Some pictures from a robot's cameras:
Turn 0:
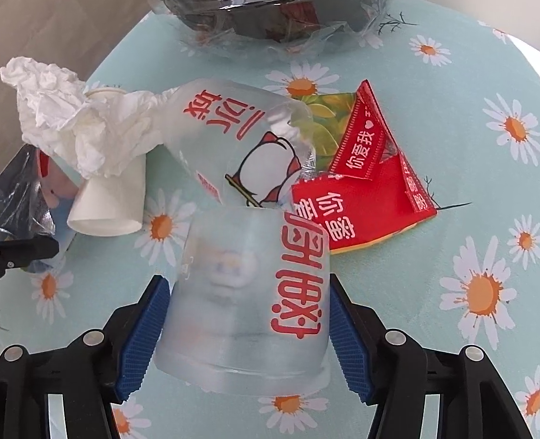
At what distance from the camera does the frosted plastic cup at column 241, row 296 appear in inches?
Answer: Approximately 3.3in.
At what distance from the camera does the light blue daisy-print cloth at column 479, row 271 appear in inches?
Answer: Its depth is about 5.8in.
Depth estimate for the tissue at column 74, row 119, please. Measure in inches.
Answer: It's about 4.7in away.
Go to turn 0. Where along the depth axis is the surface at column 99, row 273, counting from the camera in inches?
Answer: Approximately 7.7in.
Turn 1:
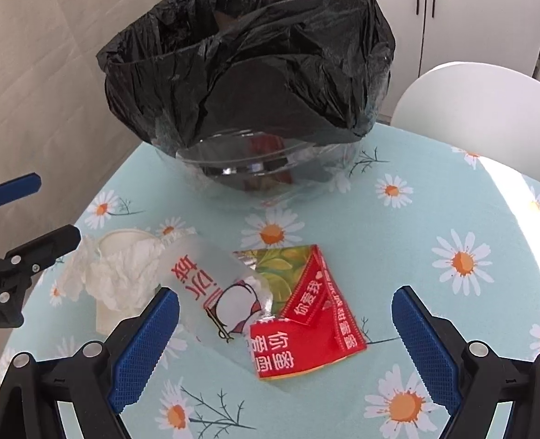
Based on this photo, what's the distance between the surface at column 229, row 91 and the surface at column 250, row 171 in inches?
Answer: About 3.3in apart.
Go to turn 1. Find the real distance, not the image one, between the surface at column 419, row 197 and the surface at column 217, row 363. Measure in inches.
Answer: 9.7in or so.
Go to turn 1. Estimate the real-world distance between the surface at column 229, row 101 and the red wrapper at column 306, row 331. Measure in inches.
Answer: I'd say 6.7in.
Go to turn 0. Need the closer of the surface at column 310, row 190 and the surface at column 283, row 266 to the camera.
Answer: The surface at column 283, row 266 is the nearer one.
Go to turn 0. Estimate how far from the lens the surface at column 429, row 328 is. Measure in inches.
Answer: Roughly 5.7in.
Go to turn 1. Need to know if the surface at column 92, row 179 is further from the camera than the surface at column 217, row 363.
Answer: Yes.
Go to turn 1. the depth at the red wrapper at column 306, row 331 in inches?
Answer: Approximately 8.1in.
